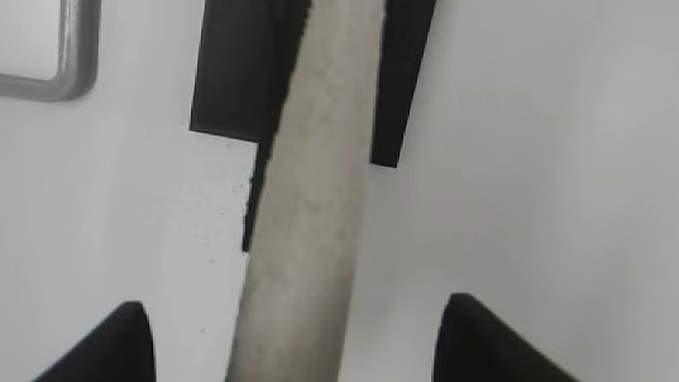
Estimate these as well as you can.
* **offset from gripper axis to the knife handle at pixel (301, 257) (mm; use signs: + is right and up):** (0, 32)
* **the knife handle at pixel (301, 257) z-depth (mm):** 88
